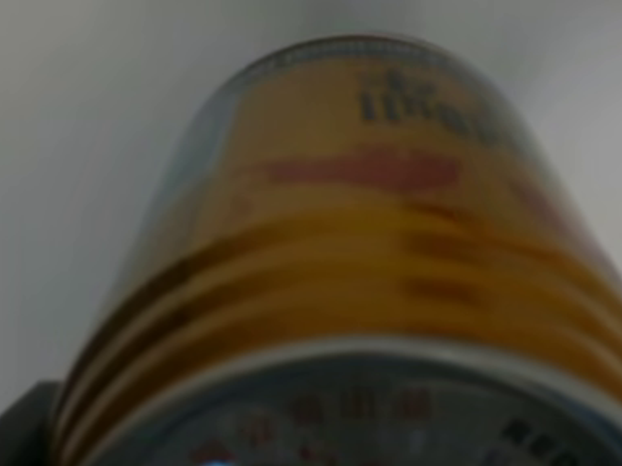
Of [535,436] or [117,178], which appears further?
[117,178]

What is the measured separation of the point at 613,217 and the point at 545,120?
1.07 inches

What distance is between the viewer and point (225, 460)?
3.14 inches

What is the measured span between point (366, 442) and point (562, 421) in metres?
0.016

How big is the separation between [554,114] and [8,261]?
0.412ft

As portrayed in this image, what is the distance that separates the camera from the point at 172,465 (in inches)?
3.16

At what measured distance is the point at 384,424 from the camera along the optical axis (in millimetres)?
79

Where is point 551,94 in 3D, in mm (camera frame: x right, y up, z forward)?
(54, 31, 217)

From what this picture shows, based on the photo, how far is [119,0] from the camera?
21.3 centimetres

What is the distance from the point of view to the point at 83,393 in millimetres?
91

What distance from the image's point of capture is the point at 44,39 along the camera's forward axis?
21.3cm

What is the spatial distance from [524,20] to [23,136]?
112mm

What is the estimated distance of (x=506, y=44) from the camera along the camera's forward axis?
21.6cm

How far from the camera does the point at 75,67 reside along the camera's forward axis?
0.706 feet

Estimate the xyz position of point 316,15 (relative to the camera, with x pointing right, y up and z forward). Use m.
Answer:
(0.001, 0.048, 0.214)

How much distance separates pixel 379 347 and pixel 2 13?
161 millimetres

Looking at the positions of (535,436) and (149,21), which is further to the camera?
(149,21)

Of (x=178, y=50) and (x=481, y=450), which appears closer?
(x=481, y=450)

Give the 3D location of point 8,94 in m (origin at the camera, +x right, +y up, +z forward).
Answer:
(-0.065, 0.030, 0.216)

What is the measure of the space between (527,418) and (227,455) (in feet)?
0.079

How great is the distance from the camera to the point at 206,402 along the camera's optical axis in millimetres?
78
